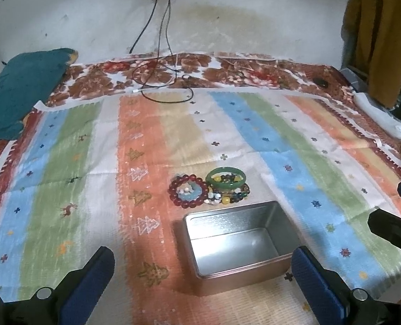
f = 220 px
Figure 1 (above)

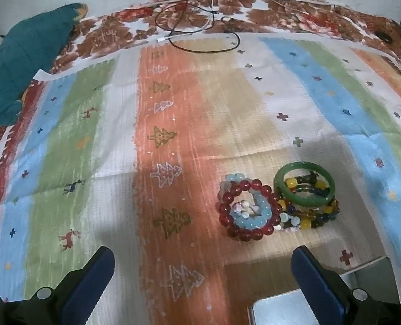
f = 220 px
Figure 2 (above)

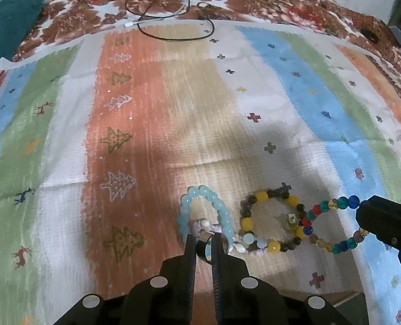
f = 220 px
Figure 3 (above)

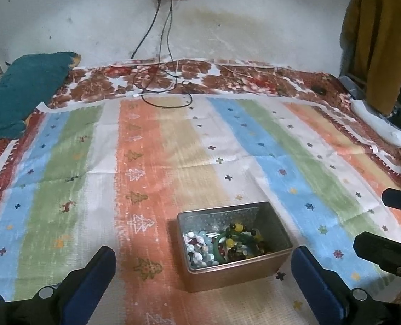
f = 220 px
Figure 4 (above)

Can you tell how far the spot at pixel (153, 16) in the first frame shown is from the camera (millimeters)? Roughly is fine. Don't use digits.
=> Eight hundred sixty-three millimetres
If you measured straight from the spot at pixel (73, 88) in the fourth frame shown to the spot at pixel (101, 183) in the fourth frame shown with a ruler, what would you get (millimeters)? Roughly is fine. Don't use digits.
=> Six hundred forty-four millimetres
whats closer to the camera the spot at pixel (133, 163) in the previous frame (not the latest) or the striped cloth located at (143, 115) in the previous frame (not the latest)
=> The spot at pixel (133, 163) in the previous frame (not the latest)
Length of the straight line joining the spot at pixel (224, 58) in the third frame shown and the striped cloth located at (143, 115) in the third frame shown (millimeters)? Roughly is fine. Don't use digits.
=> Two hundred five millimetres
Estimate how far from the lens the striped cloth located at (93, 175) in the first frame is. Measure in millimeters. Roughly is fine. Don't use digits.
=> Four hundred three millimetres
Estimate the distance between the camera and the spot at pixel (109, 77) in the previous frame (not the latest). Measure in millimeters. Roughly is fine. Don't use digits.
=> Three hundred twenty-nine millimetres
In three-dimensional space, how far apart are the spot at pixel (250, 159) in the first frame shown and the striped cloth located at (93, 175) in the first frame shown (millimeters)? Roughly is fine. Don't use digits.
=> Three hundred thirty-seven millimetres
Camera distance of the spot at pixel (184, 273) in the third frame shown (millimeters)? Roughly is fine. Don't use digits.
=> Eighty-three millimetres
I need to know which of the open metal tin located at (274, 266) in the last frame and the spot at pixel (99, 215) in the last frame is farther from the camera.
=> The spot at pixel (99, 215) in the last frame
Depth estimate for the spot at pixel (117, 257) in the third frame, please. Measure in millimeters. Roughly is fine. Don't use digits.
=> One hundred eighty-four millimetres
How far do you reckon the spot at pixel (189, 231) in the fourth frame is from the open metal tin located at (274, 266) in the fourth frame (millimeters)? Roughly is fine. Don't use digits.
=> One hundred thirty-four millimetres
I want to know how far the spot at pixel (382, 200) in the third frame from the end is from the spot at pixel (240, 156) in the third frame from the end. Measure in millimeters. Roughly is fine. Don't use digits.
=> Two hundred twenty millimetres
